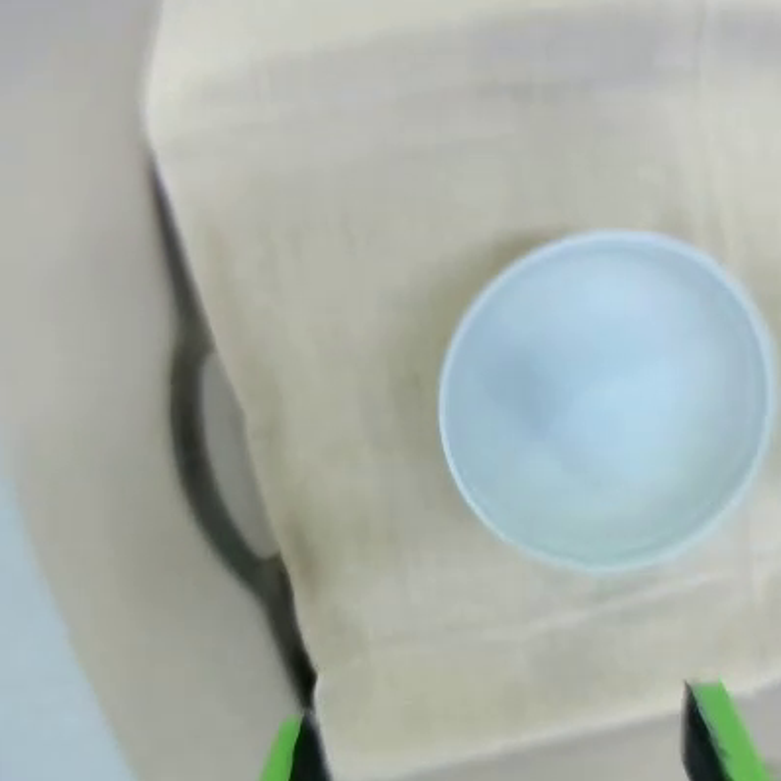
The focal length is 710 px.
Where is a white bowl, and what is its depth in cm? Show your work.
Pixel: (609, 397)
Opposite edges: (606, 232), (606, 570)
Size in pixels = 570 - 232 = 338 px
True size ≈ 13.1 cm
Depth = focal length * true size / size in pixels = 710 * 13.1 / 338 = 27.5 cm
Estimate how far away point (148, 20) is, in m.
0.222
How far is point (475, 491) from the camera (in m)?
0.273
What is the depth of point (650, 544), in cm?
27.4
